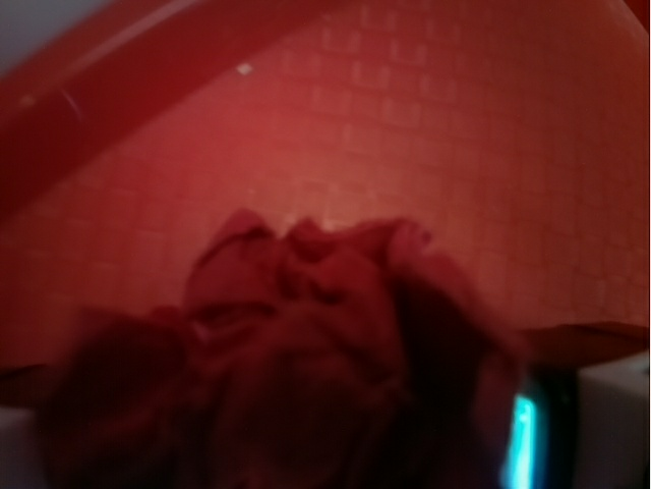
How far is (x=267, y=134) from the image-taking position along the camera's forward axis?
8.1cm

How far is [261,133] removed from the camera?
0.081 meters

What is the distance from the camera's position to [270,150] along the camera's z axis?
0.080m

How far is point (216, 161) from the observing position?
7.9 cm

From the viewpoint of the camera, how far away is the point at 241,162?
0.080m
